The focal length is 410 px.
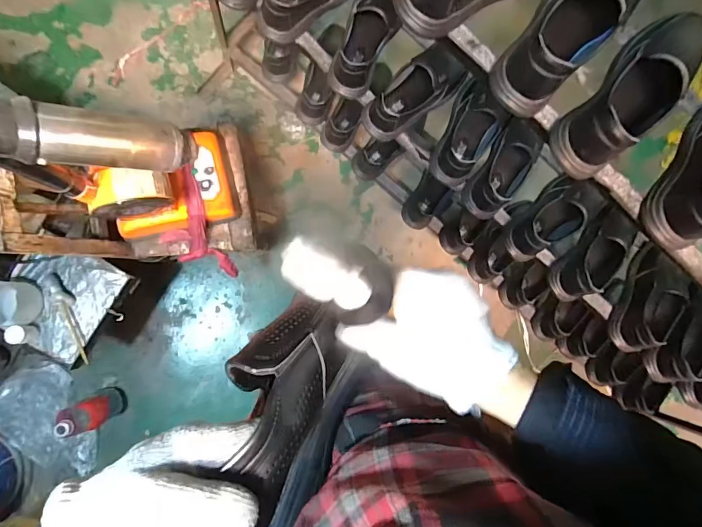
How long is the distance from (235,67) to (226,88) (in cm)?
6.9

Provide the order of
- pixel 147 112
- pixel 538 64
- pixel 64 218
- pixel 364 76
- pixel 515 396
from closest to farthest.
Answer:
pixel 515 396 < pixel 538 64 < pixel 364 76 < pixel 64 218 < pixel 147 112

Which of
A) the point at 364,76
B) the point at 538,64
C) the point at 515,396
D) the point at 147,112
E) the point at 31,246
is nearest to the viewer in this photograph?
the point at 515,396

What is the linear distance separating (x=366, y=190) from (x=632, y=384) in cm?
98.2

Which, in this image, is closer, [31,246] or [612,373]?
[31,246]

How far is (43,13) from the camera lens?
3.947ft

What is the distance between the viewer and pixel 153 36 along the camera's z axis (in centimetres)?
123.5

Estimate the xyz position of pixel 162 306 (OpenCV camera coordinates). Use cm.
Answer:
(-53.5, 12.2, 115.8)

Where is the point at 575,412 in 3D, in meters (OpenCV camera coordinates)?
(0.141, 0.094, 0.257)

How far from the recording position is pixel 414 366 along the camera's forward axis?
0.948 feet

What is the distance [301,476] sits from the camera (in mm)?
281

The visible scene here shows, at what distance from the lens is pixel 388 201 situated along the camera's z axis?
1.281 metres

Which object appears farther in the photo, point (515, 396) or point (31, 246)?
point (31, 246)

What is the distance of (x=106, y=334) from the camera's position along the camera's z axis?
1.130m

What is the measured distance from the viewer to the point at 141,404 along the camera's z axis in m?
1.155

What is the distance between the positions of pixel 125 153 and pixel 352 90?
49.1 centimetres

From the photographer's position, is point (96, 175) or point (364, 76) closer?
point (96, 175)

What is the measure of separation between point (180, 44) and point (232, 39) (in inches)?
8.70

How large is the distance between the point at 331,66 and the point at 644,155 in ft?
4.577

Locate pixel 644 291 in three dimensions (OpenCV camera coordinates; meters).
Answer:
(0.647, 0.061, 0.899)

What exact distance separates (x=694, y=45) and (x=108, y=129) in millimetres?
783

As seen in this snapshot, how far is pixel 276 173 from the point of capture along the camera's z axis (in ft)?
4.106

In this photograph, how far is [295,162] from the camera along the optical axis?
50.15 inches
